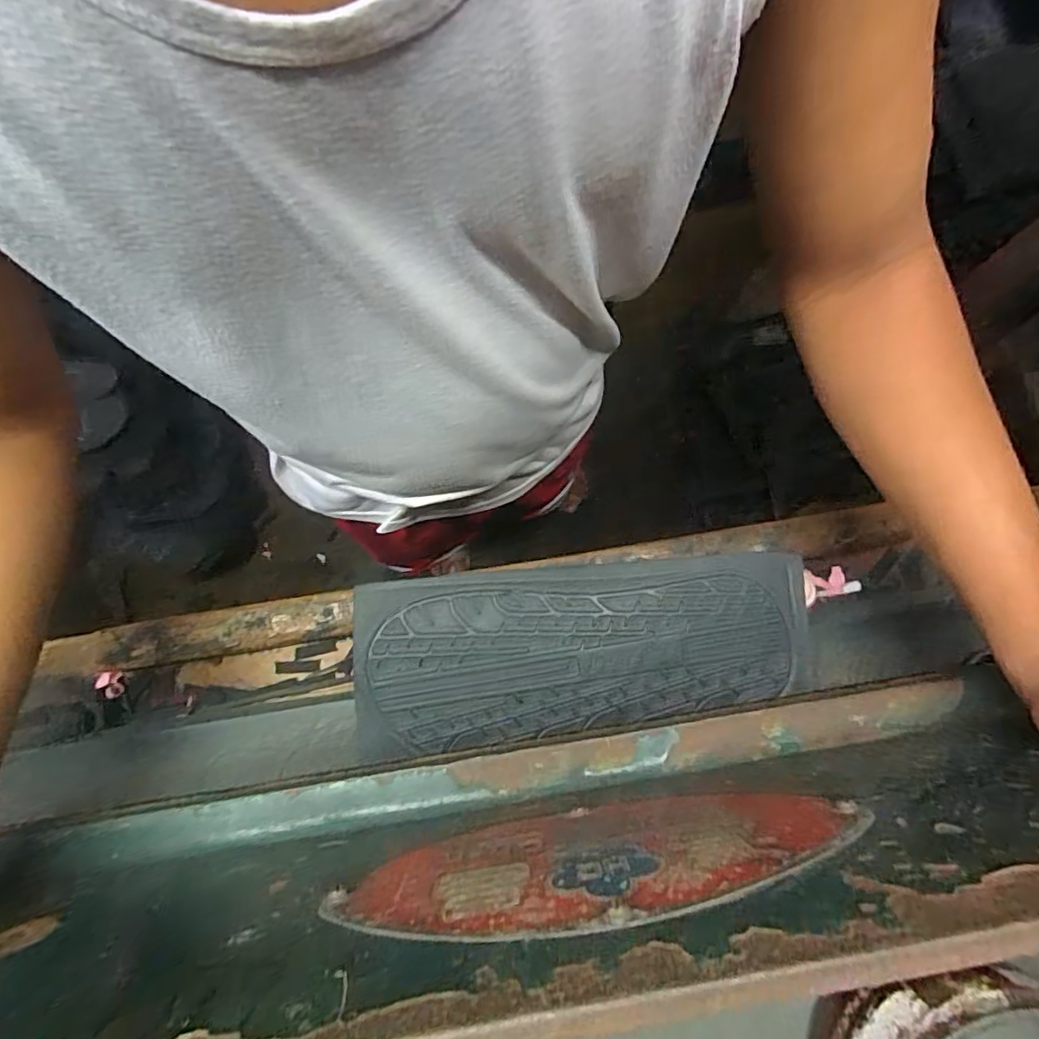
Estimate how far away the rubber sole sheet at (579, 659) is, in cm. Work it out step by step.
Edge pixels: (352, 676), (807, 624)
True size ≈ 33.8 cm
Size in pixels = √((807 − 352)² + (676 − 624)²) = 458 px
Focal length ≈ 570 px
Distance = focal length × true size ÷ size in pixels = 570 × 33.8 ÷ 458 = 42.1 cm
